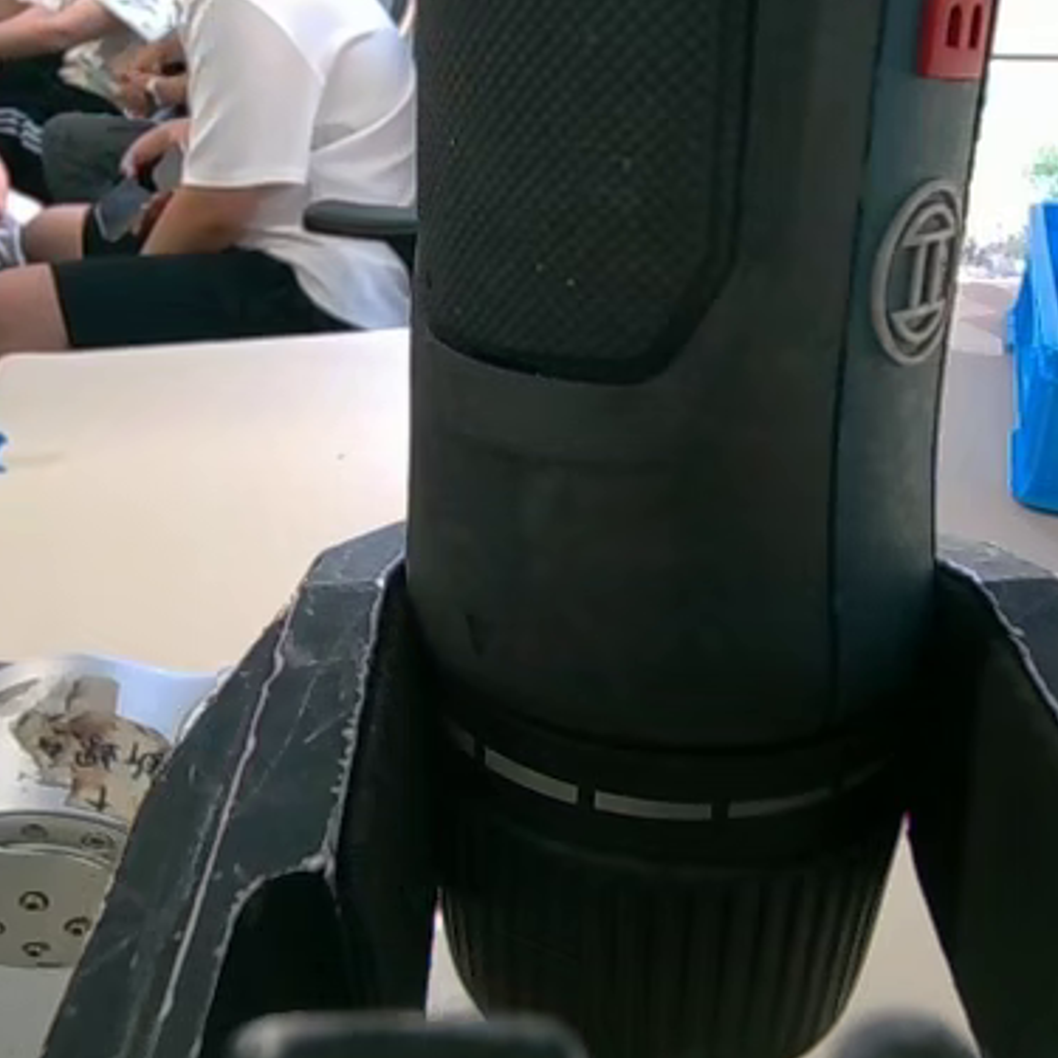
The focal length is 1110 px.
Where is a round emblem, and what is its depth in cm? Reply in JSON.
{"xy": [921, 252], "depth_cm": 6.3}
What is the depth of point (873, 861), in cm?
8.0
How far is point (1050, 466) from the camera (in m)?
0.51
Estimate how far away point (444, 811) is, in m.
0.08
